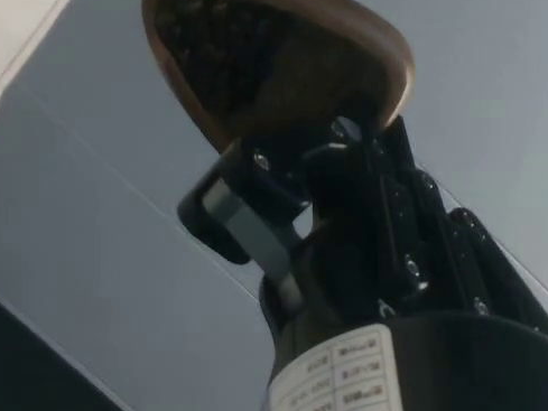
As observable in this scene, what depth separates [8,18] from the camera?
45.7 centimetres

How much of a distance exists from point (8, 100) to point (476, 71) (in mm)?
841

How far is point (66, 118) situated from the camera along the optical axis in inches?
50.15

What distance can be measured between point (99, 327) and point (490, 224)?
0.820 m

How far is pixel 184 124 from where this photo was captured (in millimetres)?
1238

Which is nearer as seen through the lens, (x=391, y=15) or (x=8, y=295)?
(x=391, y=15)

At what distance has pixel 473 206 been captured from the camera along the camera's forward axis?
1.227 m

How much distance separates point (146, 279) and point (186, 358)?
19.7cm

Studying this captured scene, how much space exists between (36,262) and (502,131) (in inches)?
37.08

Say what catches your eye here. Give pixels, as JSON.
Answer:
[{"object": "cup", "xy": [272, 50]}]

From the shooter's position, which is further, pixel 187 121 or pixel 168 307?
pixel 168 307

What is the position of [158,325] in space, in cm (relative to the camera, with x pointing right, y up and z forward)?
(-24.0, -25.0, 141.5)

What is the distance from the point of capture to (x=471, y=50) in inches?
44.75

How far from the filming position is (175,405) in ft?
4.875

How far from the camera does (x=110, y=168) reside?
129.7 cm

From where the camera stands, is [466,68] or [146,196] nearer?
[466,68]

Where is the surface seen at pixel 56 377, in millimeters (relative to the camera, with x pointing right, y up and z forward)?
(-470, -374, 1477)

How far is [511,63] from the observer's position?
44.64 inches
